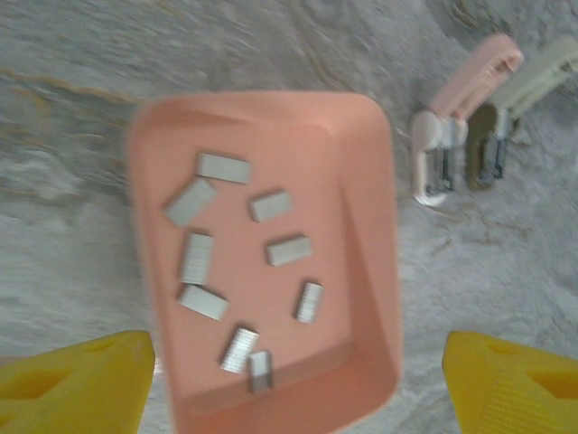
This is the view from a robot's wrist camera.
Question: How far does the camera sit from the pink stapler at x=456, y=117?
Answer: around 238 mm

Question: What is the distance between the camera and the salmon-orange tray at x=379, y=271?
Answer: around 213 mm

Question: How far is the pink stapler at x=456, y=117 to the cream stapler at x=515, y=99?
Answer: around 46 mm

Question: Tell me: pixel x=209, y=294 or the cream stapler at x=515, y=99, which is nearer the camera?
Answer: pixel x=209, y=294

